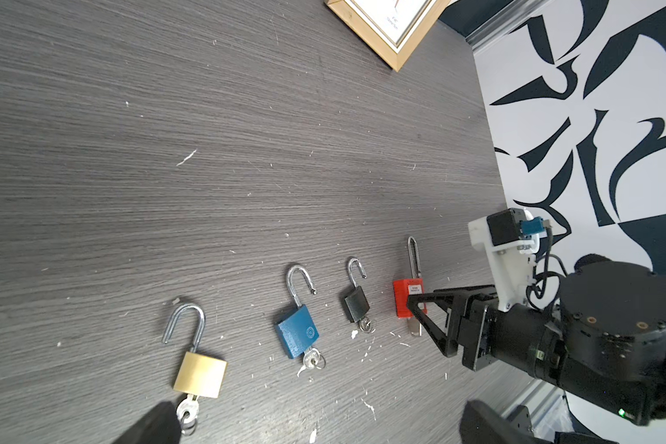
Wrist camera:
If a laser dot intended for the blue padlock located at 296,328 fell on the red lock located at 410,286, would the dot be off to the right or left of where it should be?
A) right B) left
A
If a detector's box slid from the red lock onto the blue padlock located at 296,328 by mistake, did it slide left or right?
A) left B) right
A
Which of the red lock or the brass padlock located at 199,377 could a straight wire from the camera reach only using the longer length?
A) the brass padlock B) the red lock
B
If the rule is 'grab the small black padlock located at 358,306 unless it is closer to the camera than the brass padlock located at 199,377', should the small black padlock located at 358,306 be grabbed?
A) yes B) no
A
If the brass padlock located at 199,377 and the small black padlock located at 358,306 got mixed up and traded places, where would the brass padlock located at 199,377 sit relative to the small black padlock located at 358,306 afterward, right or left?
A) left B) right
B
